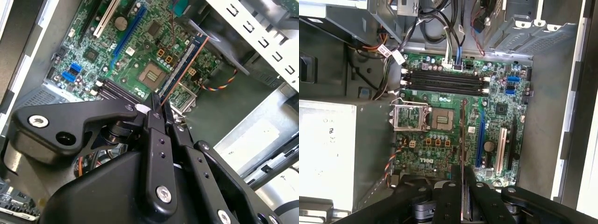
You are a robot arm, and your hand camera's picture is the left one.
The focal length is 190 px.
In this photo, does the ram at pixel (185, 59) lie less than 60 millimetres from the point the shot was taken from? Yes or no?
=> no
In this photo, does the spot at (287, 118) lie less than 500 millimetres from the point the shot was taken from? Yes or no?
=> yes
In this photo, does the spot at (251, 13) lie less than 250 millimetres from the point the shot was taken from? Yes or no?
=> no
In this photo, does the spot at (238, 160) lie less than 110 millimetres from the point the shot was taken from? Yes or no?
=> no
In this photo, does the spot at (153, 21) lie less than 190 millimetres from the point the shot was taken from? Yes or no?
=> no
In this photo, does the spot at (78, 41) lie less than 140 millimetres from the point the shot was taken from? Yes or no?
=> no
